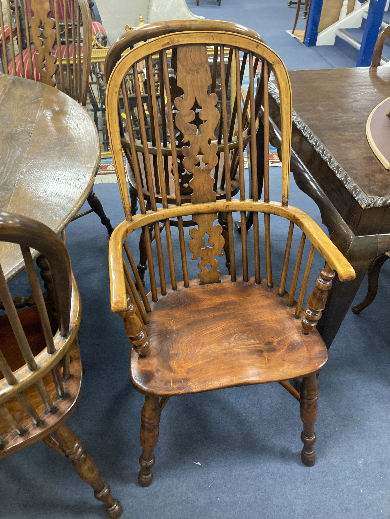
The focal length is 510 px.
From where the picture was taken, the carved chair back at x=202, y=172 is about five feet away.
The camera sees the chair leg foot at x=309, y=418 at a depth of five feet.
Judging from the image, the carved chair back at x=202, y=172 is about two feet long.
